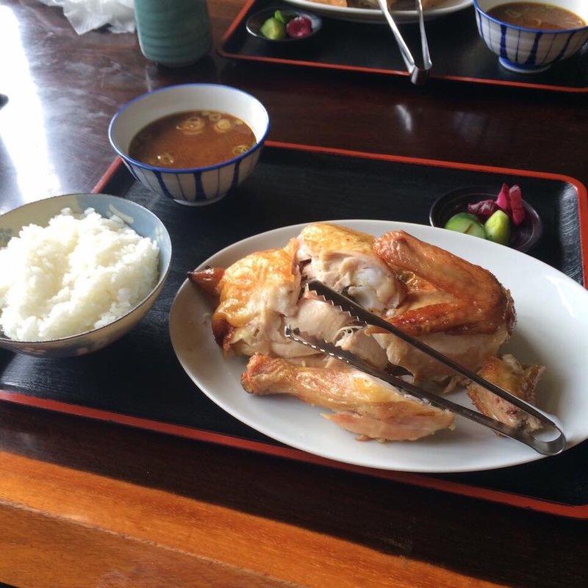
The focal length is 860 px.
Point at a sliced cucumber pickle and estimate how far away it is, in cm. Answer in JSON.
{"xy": [466, 225], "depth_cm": 60.2}
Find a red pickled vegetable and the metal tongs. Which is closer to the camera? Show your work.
Red pickled vegetable: at (516, 205), depth ~ 60.5 cm
Metal tongs: at (427, 395), depth ~ 47.3 cm
Comparison: 47.3 < 60.5
Closer to the camera: metal tongs
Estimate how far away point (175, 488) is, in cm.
48.2
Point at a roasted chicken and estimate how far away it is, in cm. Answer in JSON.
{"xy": [377, 287], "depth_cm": 50.1}
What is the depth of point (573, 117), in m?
0.726
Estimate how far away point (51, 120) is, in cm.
77.1
